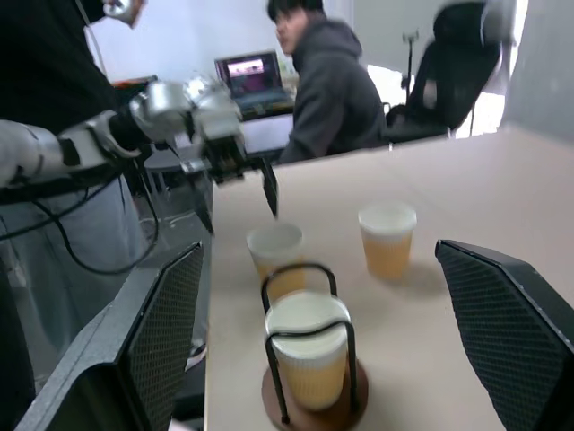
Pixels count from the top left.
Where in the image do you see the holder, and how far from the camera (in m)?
column 308, row 360, 0.273 metres
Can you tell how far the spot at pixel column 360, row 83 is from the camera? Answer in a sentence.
I'd estimate 1.204 metres.
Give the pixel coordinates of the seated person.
column 333, row 100
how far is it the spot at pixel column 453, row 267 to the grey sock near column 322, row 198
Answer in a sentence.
The camera can't see the grey sock from here.
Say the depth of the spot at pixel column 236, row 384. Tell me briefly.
0.361 metres, roughly.
